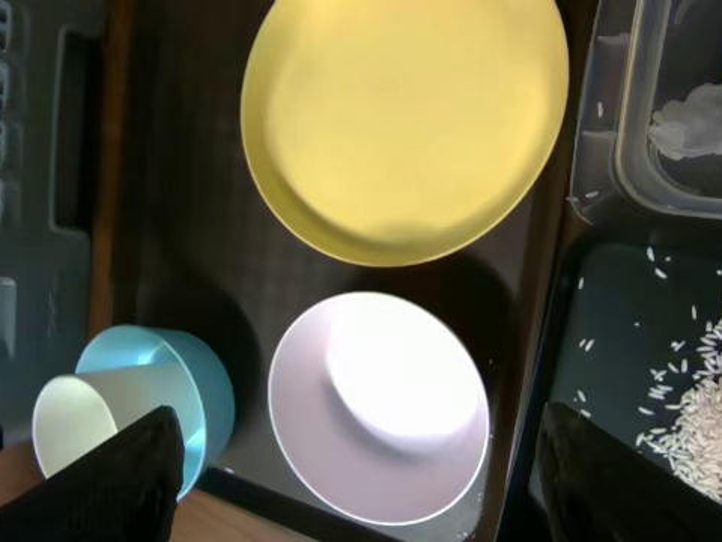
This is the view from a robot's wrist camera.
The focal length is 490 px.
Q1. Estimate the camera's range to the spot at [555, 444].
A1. 8.3 centimetres

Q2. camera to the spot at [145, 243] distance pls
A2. 36.2 centimetres

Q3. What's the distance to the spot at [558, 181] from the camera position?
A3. 24.9 centimetres

